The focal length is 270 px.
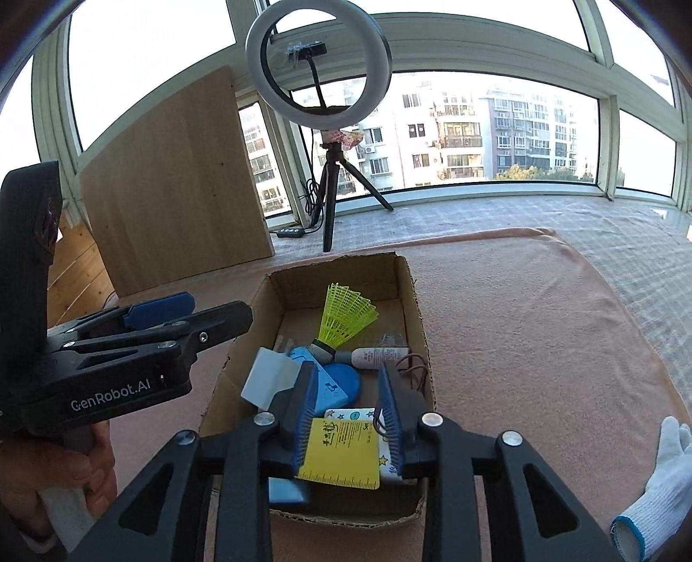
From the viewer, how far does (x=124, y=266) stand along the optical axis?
0.532 m

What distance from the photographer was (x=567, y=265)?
303mm

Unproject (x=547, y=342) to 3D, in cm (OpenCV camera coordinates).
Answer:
(21.5, 4.6, 22.7)

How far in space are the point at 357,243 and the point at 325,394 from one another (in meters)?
0.318

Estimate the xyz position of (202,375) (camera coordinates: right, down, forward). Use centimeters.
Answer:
(-18.8, 9.8, 30.0)

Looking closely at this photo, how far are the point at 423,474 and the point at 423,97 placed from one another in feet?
2.101

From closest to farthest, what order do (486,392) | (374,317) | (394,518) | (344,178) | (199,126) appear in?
(394,518)
(486,392)
(374,317)
(199,126)
(344,178)

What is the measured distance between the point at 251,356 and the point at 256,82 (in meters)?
0.451

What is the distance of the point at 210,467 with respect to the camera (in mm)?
63

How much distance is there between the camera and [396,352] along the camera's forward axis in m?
0.241

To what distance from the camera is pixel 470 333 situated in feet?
0.870

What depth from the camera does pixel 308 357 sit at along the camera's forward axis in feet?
0.825

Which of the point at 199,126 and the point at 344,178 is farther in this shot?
the point at 344,178

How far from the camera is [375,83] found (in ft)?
0.893

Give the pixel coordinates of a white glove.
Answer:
(661, 480)

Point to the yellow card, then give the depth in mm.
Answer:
(341, 452), 159 mm

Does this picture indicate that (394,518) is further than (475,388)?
No

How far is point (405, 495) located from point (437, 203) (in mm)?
556

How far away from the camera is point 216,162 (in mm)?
415
